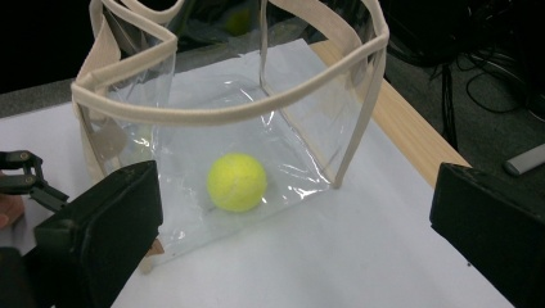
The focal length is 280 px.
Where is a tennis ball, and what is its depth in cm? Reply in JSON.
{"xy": [237, 176], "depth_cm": 29.0}
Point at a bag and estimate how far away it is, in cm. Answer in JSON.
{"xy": [247, 91], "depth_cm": 43.8}
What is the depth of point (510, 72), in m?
1.48
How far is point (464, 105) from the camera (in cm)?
135.1
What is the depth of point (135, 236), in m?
0.07
